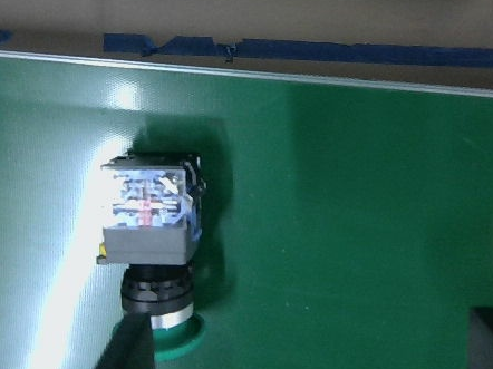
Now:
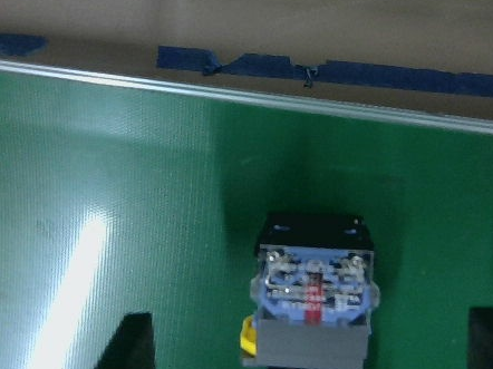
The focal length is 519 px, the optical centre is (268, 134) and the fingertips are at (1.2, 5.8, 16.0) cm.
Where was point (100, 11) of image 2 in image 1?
[54, 7]
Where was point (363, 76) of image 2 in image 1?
[273, 50]
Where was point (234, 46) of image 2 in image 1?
[166, 30]
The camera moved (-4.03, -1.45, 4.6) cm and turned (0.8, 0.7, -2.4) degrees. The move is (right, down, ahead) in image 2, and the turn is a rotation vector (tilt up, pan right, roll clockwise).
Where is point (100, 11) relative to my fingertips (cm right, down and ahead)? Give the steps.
In image 1: (54, 7)
Lens distortion: small
Without the rotation = (54, 7) rotated by (-0.8, -0.7, 2.4) degrees = (53, 5)
Parallax in x = 53 - 100 = -47 px
Pixels from centre = 53 - 268 = -215 px
Depth = (focal length * move right - pixels from centre * move ahead) / parallax = (519 * (-4.03) - (-215) * 4.6) / (-47) = (-2091.57 - (-989)) / (-47) = -1102.57 / (-47) = 23.5 cm
Right of the camera = (x - centre x) * depth / focal length = (100 - 268) * 23.5 / 519 = -7.6 cm
Down from the camera = (y - centre y) * depth / focal length = (11 - 134) * 23.5 / 519 = -5.6 cm
Offset = (right, down, depth) - fingertips = (-7.6, -5.6, 23.5) - (1.2, 5.8, 16.0) = (-8.8, -11.4, 7.5) cm
If I closed now, would that point be between the fingertips? no
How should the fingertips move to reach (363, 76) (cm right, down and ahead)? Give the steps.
In image 1: (273, 50)
Lens distortion: small
Without the rotation = (273, 50) rotated by (-0.8, -0.7, 2.4) degrees = (270, 58)
Parallax in x = 270 - 363 = -93 px
Pixels from centre = 270 - 268 = 2 px
Depth = (focal length * move right - pixels from centre * move ahead) / parallax = (519 * (-4.03) - 2 * 4.6) / (-93) = (-2091.57 - 9.2) / (-93) = -2100.77 / (-93) = 22.6 cm
Right of the camera = (x - centre x) * depth / focal length = (363 - 268) * 22.6 / 519 = 4.1 cm
Down from the camera = (y - centre y) * depth / focal length = (76 - 134) * 22.6 / 519 = -2.5 cm
Offset = (right, down, depth) - fingertips = (4.1, -2.5, 22.6) - (1.2, 5.8, 16.0) = (2.9, -8.3, 6.6) cm
If I closed now, would that point be between the fingertips? no
